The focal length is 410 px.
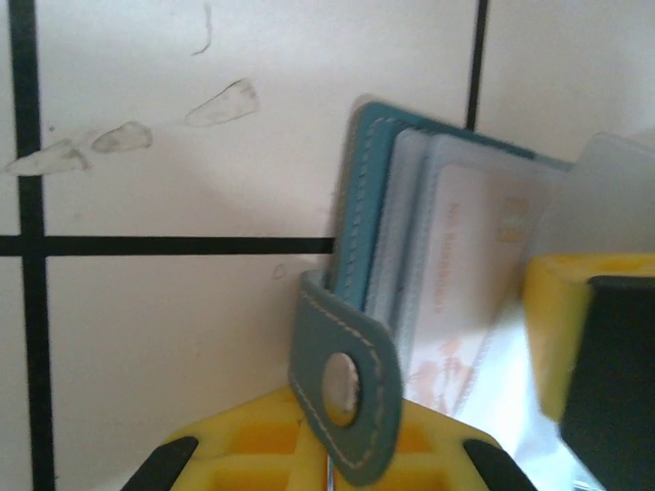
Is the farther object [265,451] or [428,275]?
[428,275]

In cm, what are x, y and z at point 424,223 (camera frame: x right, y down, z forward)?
(2.5, -0.6, 10.4)

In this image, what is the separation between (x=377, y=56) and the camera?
9.5 cm

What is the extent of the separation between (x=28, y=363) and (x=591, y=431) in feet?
0.355

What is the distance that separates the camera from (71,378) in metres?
0.081

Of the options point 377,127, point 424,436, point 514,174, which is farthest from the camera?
point 514,174

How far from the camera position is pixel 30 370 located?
7.8 cm

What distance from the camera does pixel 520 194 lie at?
118mm

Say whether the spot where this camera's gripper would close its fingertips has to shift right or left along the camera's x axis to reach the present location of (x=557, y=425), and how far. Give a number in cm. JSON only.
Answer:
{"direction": "right", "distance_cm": 4.6}

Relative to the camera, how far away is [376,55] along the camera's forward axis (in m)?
0.095

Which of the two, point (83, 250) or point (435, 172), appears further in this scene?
point (435, 172)

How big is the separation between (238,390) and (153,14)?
0.081 meters

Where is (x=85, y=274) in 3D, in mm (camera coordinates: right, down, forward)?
(-47, 5, 79)

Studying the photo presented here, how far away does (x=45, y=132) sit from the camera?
73 millimetres

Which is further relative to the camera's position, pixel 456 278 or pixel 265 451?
pixel 456 278

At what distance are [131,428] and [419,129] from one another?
0.096 metres

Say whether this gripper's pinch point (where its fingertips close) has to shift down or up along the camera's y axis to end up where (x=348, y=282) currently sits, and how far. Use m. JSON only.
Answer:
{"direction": "up", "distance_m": 0.026}

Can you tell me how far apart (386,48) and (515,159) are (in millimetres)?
50

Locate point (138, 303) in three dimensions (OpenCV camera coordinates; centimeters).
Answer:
(-3.9, 1.1, 8.3)

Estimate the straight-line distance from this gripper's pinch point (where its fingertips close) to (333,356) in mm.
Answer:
29

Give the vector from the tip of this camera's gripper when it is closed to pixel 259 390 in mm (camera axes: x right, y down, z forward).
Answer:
(-17, 0, 3)

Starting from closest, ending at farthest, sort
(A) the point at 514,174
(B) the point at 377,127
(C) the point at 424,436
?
(C) the point at 424,436, (B) the point at 377,127, (A) the point at 514,174

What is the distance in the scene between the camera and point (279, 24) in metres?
0.086

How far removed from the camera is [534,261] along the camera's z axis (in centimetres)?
10.4

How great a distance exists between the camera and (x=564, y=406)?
8.0cm

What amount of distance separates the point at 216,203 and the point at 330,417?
1.92 inches

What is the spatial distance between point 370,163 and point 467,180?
0.031 metres
